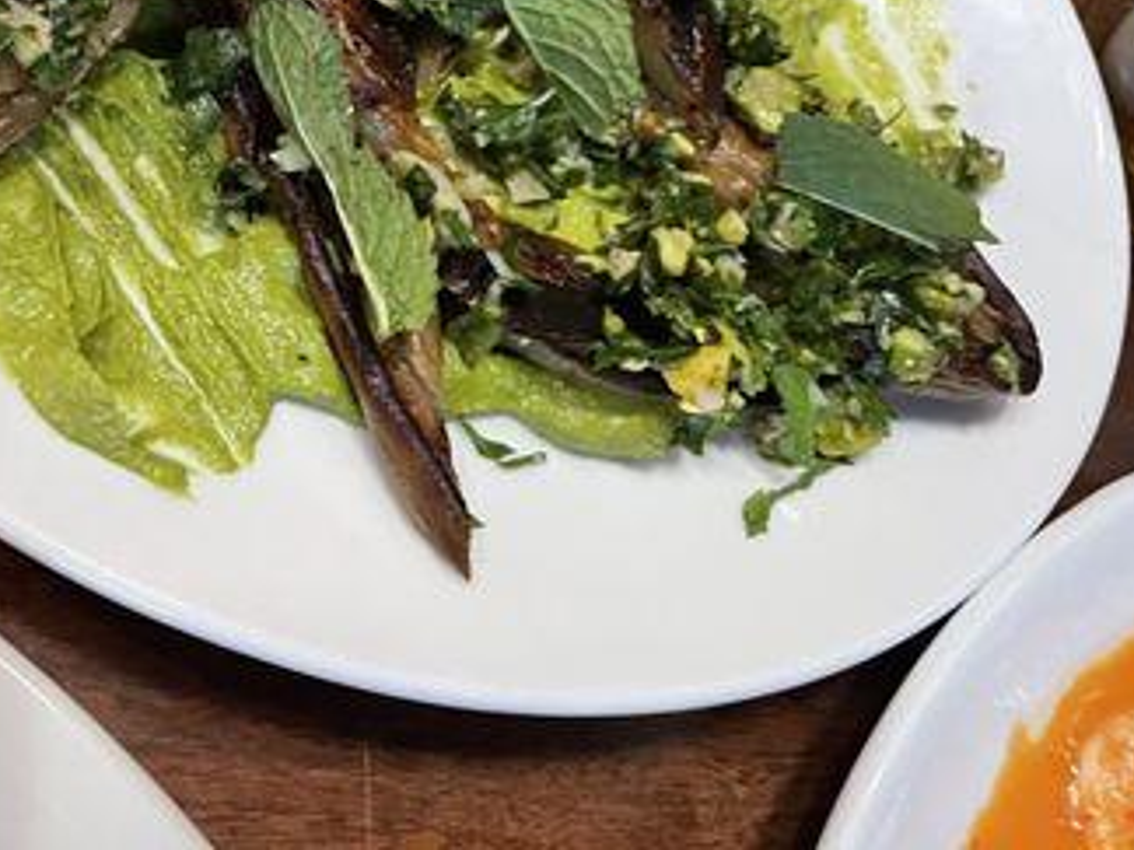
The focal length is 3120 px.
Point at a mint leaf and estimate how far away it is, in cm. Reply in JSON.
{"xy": [344, 162], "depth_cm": 52.5}
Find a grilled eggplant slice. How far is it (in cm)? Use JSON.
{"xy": [250, 124], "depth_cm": 54.0}
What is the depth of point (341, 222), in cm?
52.6
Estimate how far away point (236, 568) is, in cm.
49.8
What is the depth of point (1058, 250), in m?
0.596
